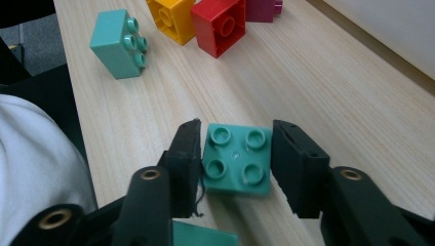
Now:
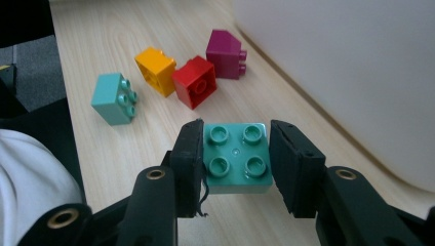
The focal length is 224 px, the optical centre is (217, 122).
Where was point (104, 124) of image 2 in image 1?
[108, 78]
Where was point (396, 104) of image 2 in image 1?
out of view
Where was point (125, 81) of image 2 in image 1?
[132, 20]
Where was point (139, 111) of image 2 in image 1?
[150, 61]
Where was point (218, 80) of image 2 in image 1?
[246, 23]
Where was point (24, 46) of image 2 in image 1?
[29, 26]
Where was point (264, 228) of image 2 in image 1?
hidden
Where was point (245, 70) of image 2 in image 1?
[281, 10]
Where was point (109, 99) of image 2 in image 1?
[112, 40]
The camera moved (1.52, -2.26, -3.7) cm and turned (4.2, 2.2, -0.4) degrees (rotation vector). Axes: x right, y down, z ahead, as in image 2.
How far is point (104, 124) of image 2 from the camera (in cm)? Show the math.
Same point in image 1: (108, 78)
Lens distortion: small
With the camera's turn undone = (108, 78) rotated by (-4.2, -2.2, 0.4) degrees = (99, 93)
Disparity in y = 93 - 124 = -31 px
Pixels from centre = 93 - 122 = -29 px
Depth = (focal length · move down - pixels from centre · move ahead) / disparity = (224 · (-2.26) - (-29) · (-3.7)) / (-31) = (-506.24 - 107.3) / (-31) = -613.54 / (-31) = 19.8 cm
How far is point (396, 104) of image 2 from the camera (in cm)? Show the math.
Same point in image 1: out of view, so can't triangulate
Estimated depth ≈ 12.0 cm
